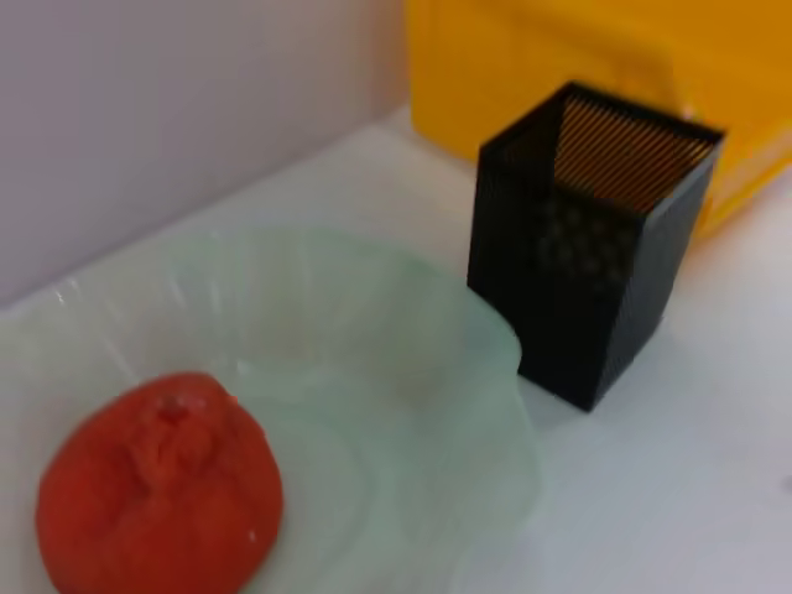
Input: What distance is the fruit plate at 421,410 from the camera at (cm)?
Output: About 32.2 centimetres.
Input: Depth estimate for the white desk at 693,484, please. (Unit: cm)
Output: It's 30.8 centimetres away.
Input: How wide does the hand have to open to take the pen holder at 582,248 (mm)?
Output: About 94 millimetres across.
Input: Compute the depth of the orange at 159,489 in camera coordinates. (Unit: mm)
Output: 242 millimetres.
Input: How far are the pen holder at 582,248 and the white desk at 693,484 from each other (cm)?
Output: Somewhere around 10.8 centimetres.
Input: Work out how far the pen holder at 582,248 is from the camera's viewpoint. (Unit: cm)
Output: It's roughly 29.2 centimetres from the lens.
